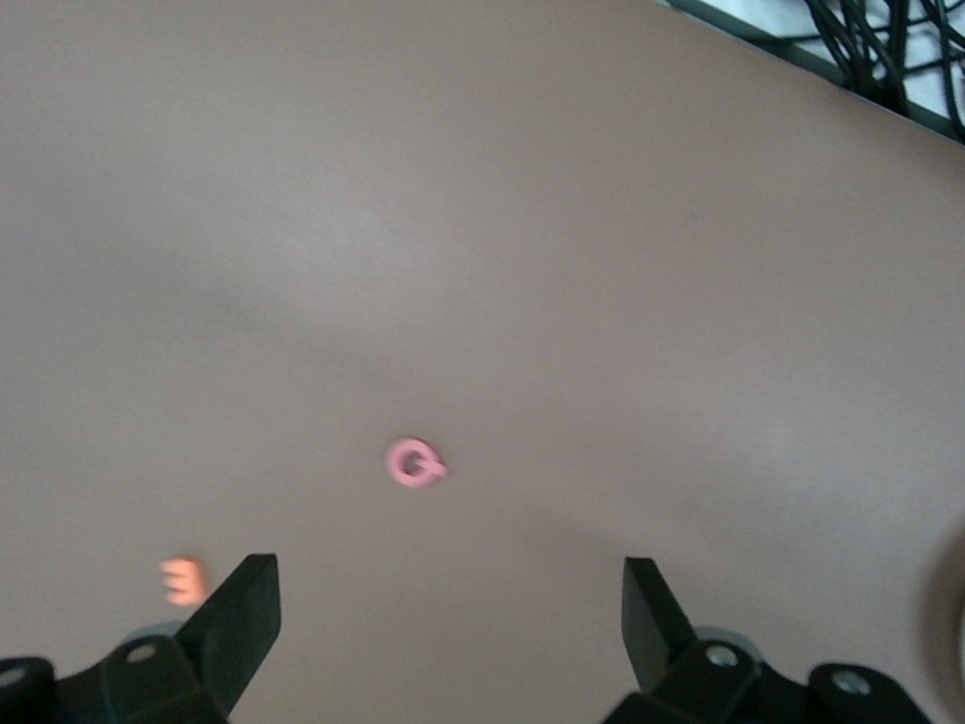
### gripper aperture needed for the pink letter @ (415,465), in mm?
38mm

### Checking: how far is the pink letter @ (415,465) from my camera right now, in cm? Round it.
41cm

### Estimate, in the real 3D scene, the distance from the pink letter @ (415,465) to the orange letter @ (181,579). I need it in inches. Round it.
8in

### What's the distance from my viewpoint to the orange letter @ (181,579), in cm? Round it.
42cm

